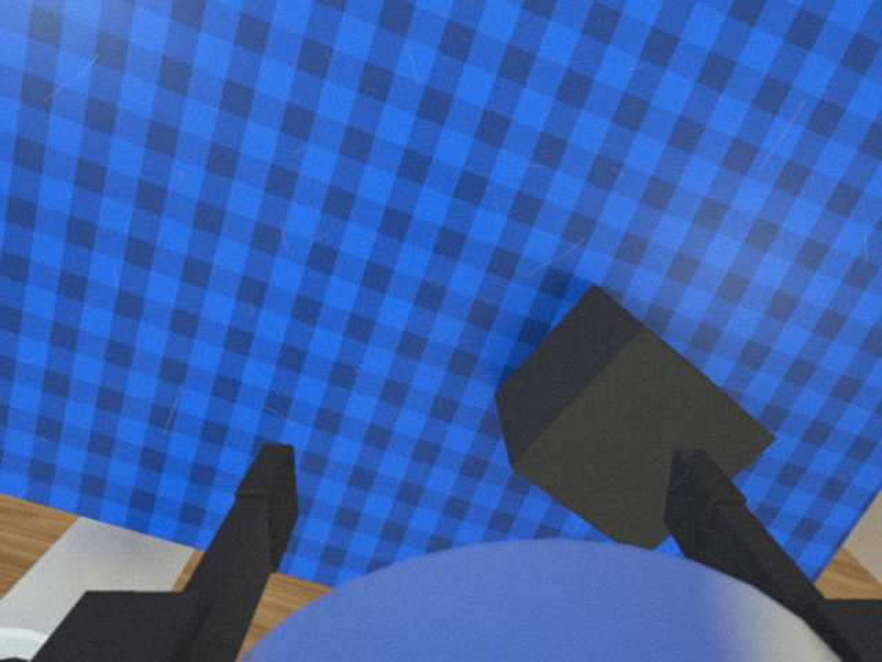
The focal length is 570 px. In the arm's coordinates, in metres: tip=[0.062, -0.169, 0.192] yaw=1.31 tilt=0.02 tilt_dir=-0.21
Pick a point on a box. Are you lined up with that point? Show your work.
Box: pixel (616, 419)
Where the gripper would land: (456, 282)
Gap right in the picture ≈ 0.062 m
Gap up in the picture ≈ -0.037 m
Picture right, in the arm's axes = (cos(yaw), sin(yaw)) = (cos(1.31), sin(1.31)) = (0.258, 0.966)
Picture up, in the arm's axes = (-sin(yaw), cos(yaw)) = (-0.966, 0.258)
Move = gap right × picture right + gap up × picture up = 0.062 × (0.258, 0.966) + (-0.037) × (-0.966, 0.258) = (0.052, 0.050) m
Target = tip + move = (0.062, -0.169) + (0.052, 0.050) = (0.114, -0.119) m
Length of the move = √(0.052² + 0.050²) = 0.072 m
Lined up (within 0.02 m)? 0.072 ≥ 0.02, so no
